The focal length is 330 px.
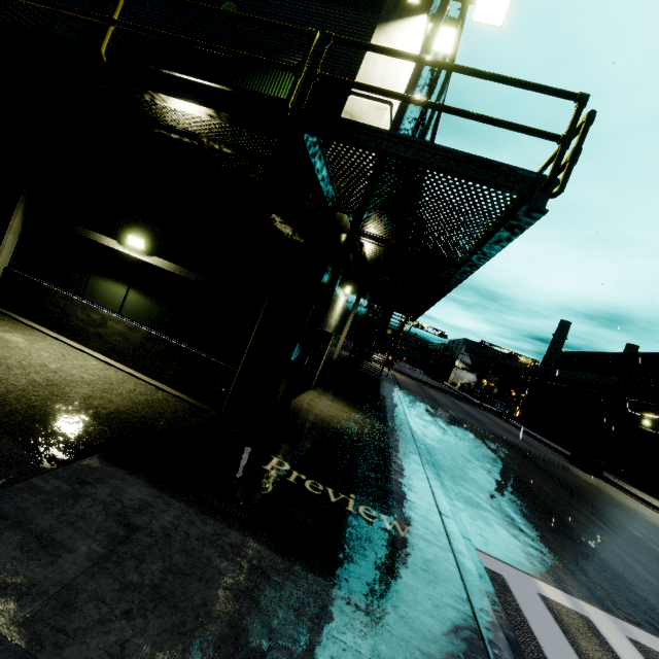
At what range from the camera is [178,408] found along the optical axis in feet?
22.5

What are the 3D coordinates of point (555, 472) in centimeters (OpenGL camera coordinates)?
(1273, -803, -1856)

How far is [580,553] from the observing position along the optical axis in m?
8.04

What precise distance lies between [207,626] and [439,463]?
9681mm

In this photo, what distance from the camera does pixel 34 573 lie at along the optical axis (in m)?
2.52

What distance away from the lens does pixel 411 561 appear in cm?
455

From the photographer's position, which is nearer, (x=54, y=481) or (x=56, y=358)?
(x=54, y=481)

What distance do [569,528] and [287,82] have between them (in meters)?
14.1

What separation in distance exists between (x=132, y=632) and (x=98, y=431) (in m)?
3.63

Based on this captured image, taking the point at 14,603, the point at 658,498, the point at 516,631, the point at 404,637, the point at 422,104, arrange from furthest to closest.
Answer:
the point at 658,498 → the point at 516,631 → the point at 422,104 → the point at 404,637 → the point at 14,603

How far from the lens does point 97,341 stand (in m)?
7.98

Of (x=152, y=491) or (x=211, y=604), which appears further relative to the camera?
(x=152, y=491)

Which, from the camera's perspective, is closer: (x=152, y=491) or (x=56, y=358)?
(x=152, y=491)

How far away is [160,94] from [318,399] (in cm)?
966

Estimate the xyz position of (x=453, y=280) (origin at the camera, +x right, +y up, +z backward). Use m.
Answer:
(2.88, 1.14, -7.66)

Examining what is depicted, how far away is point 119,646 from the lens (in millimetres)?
2279

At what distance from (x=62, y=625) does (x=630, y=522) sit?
19.1 meters

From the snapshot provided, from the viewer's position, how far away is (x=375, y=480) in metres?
6.80

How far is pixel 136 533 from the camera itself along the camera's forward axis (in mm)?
3230

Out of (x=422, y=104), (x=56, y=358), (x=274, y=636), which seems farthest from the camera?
(x=56, y=358)

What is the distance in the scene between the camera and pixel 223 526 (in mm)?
3795

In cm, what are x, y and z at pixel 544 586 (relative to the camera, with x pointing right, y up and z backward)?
(381, -456, -584)

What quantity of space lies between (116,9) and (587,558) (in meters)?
13.9
